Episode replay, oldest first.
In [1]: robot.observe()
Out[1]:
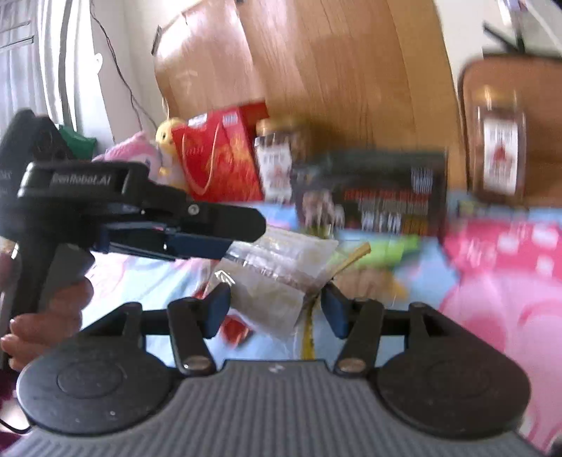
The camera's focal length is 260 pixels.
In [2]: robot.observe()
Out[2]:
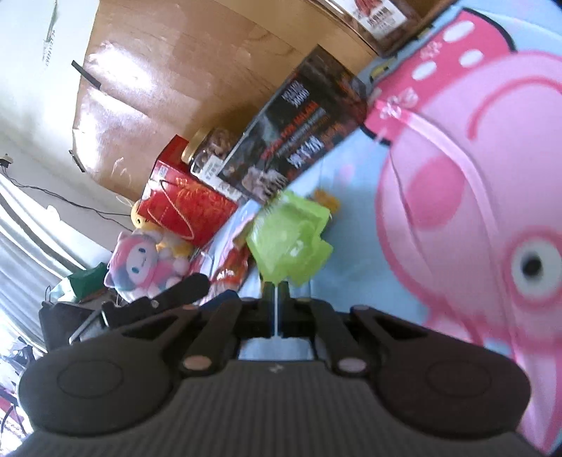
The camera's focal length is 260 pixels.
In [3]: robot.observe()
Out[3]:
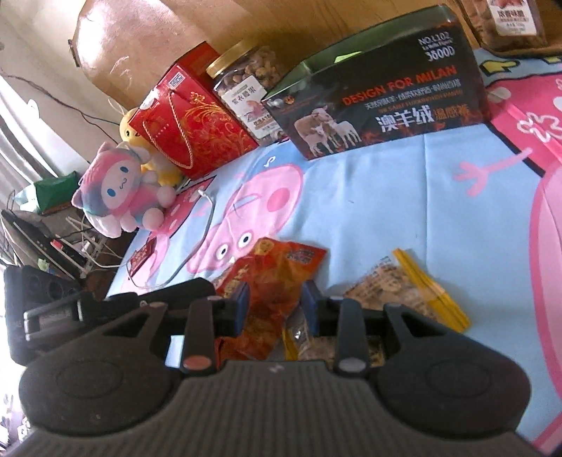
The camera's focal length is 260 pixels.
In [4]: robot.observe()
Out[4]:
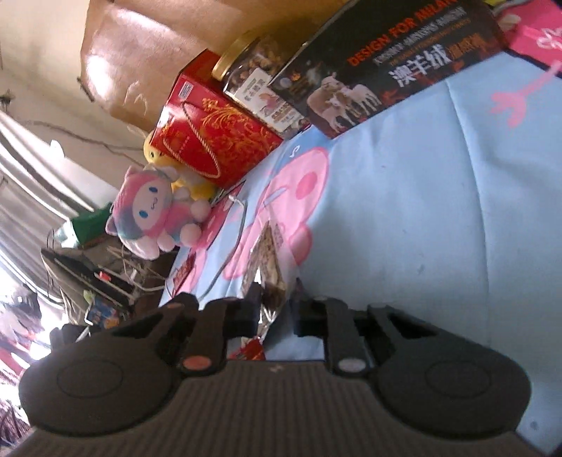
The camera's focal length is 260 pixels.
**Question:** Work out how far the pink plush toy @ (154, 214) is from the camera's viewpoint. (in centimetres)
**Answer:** 46.8 cm.

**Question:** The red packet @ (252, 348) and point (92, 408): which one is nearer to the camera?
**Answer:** Point (92, 408), it seems.

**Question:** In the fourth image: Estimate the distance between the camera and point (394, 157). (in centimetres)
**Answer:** Looks like 15.0 cm.

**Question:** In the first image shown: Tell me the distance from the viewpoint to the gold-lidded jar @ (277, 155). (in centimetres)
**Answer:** Around 42.8 cm.

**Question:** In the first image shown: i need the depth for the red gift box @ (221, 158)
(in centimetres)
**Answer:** The depth is 49.9 cm.

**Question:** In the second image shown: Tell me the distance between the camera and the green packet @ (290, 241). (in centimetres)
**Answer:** 17.3 cm or so.

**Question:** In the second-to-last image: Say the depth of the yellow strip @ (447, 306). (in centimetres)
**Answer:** Depth: 9.7 cm.

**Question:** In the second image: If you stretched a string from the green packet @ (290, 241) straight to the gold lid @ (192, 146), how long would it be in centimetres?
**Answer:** Looks like 34.1 cm.

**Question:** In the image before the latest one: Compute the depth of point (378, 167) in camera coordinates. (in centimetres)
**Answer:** Around 19.4 cm.

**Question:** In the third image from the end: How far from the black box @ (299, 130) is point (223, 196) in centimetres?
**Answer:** 28.2 cm or so.

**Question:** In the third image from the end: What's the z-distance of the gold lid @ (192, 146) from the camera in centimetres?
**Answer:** Roughly 43.6 cm.

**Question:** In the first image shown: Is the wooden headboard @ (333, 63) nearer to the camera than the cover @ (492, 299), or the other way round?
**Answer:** The cover is nearer.

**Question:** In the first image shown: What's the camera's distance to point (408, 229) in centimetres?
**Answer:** The camera is 26.2 cm from point (408, 229).

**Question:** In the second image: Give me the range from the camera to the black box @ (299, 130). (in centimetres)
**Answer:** 25.9 cm, roughly.

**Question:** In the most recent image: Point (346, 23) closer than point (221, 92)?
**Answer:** yes

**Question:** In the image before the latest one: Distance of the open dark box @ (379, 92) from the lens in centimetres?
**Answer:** The depth is 17.2 cm.

